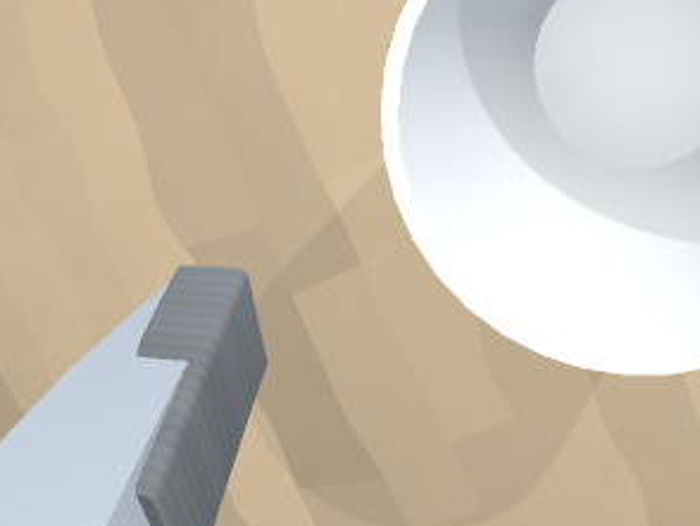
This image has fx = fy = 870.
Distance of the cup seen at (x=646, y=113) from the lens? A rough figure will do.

Looks like 9 in.

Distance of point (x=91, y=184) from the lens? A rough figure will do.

Looks like 11 in.

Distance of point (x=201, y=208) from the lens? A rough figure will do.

Looks like 11 in.

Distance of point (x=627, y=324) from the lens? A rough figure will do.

Looks like 6 in.

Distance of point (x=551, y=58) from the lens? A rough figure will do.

Looks like 9 in.

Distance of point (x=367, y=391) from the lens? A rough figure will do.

Looks like 11 in.

